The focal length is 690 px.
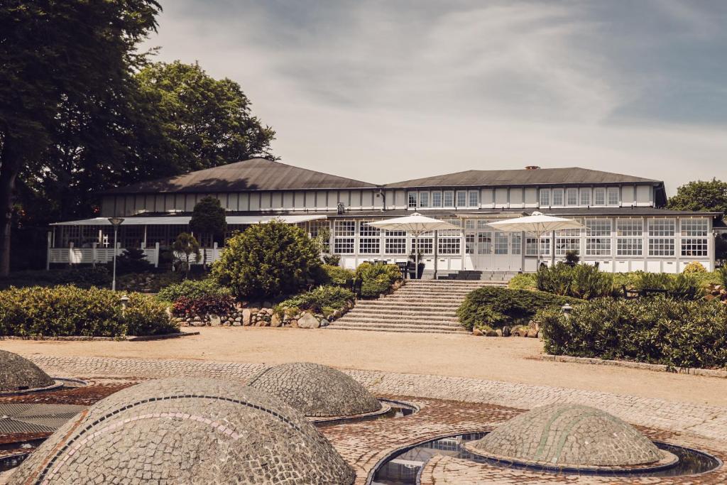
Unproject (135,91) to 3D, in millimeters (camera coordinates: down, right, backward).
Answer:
(-8694, -13185, -40125)

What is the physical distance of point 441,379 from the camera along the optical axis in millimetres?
11742

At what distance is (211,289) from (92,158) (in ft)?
64.0

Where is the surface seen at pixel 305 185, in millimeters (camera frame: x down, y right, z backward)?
(-3396, -3460, -41531)

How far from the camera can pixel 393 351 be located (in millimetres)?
16500

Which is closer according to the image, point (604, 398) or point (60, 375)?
point (604, 398)

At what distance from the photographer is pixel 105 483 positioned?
384cm

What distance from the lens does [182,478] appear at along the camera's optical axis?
12.7 feet

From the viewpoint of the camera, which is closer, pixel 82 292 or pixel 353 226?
pixel 82 292

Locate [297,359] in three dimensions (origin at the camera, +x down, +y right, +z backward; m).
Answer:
(2.49, -1.40, -14.78)

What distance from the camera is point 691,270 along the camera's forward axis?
29.3 m

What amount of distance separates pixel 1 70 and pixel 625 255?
28804 mm

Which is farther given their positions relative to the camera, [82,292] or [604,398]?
[82,292]

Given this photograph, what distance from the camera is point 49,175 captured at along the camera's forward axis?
3809cm

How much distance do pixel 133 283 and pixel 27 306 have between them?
495 inches

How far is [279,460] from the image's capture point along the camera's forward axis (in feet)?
14.0

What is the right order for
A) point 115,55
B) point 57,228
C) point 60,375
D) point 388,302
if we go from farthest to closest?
1. point 57,228
2. point 115,55
3. point 388,302
4. point 60,375

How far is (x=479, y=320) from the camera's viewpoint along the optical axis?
21266mm

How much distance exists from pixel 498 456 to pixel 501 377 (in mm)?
6271

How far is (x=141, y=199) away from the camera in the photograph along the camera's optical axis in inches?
1713

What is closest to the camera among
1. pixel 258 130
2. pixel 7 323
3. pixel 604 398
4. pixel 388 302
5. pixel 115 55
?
pixel 604 398

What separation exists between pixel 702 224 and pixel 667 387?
2344 centimetres

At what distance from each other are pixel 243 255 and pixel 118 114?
19.2 m
